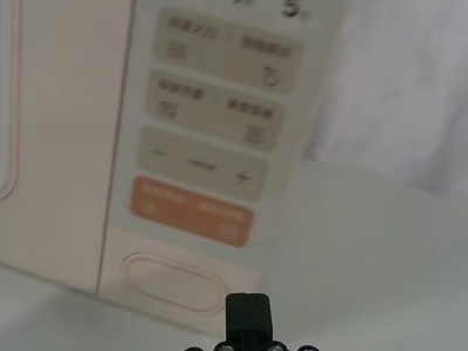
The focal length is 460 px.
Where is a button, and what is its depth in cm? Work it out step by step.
Location: (222, 171)
Endpoints: (140, 146), (263, 183)
Size in pixels = √((263 - 140)² + (183 - 146)²) = 128 px
Physical size ≈ 5.8 cm
Depth = focal length · physical size / size in pixels = 460 · 5.8 / 128 = 20.8 cm
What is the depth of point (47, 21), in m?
0.194
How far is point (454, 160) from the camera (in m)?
0.546
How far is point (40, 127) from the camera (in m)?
0.217
